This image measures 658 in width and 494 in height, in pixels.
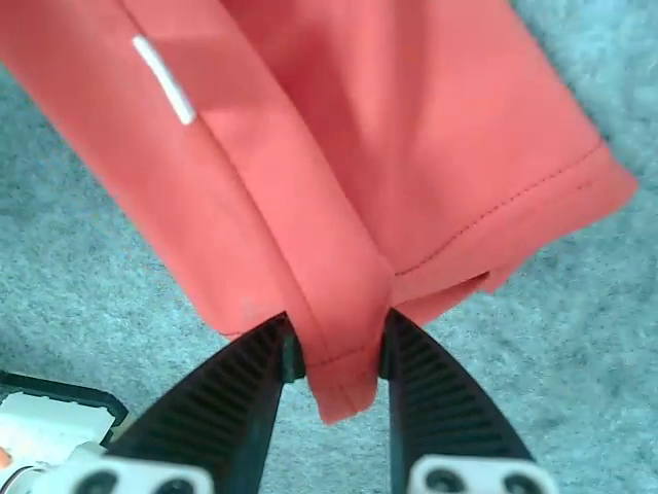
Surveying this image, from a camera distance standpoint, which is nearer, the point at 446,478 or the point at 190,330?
the point at 446,478

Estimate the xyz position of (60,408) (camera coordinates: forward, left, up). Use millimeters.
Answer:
(241, 145, -83)

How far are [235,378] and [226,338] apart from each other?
0.10 metres

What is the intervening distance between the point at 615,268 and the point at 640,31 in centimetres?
8.0

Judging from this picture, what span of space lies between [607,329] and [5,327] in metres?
0.27

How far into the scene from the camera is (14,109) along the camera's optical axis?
0.526ft

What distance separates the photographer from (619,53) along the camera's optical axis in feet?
0.42

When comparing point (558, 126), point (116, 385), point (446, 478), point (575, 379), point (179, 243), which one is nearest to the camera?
point (446, 478)

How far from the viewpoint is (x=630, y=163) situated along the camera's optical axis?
14.6 centimetres

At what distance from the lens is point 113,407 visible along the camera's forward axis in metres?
0.24

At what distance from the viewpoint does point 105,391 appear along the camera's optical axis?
24.0 cm

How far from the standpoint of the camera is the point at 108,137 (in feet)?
0.49

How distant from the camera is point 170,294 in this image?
0.20 metres

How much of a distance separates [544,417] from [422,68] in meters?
0.17

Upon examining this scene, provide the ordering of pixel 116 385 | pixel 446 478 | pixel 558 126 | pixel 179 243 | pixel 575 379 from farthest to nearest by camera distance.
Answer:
pixel 116 385 > pixel 575 379 > pixel 179 243 > pixel 558 126 > pixel 446 478

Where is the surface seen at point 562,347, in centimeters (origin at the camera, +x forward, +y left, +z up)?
(18.9, -9.1, -4.1)

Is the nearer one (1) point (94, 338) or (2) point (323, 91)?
(2) point (323, 91)

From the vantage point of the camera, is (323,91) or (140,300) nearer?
(323,91)

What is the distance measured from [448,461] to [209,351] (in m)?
0.16

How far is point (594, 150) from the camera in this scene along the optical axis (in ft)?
0.44

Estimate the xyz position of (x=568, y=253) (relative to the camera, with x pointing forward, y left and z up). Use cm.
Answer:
(16.6, -8.2, -0.2)

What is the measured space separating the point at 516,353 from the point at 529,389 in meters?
0.02

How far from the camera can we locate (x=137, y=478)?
0.07m
